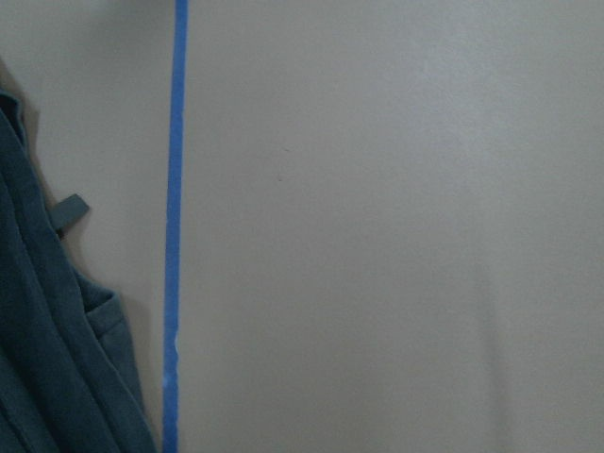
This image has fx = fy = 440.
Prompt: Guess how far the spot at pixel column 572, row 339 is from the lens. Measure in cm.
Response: 24.5 cm

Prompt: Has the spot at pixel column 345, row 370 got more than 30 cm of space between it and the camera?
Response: No

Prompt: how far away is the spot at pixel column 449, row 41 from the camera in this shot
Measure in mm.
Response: 298 mm

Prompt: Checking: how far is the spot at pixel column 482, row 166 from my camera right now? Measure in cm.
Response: 27.5 cm

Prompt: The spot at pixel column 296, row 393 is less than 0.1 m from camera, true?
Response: No

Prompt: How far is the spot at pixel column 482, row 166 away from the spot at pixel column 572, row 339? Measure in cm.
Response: 11.2 cm

